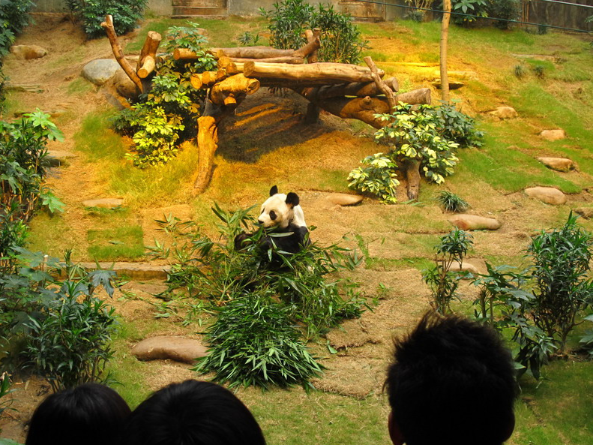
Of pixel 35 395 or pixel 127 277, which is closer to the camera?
pixel 35 395

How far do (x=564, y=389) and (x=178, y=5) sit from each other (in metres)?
13.0

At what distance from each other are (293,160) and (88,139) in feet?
11.0

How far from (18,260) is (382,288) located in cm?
363

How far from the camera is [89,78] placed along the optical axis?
10.7 meters

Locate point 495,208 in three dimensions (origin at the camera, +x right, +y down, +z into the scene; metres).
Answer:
(3.07, -0.22, 8.87)

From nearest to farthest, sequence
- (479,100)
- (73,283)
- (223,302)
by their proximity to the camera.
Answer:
(73,283), (223,302), (479,100)

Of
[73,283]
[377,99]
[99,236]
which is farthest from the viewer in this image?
[377,99]

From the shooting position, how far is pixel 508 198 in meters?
9.17

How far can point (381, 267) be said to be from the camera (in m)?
7.01

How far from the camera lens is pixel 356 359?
504 centimetres

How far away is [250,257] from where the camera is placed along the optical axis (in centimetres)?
609

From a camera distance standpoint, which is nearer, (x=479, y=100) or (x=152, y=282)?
(x=152, y=282)

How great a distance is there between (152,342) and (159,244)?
209 centimetres

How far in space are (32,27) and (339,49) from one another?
7454 mm

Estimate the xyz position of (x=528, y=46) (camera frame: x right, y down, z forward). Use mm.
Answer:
(5729, -4324, 14191)

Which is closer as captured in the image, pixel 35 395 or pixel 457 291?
pixel 35 395

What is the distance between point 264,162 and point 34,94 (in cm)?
461

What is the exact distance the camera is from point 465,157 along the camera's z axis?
33.7 ft

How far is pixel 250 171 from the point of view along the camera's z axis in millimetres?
9087

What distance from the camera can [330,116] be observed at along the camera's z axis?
35.9ft

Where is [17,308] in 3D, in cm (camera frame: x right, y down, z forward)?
(-200, 62, 413)

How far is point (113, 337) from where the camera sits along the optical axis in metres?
5.21
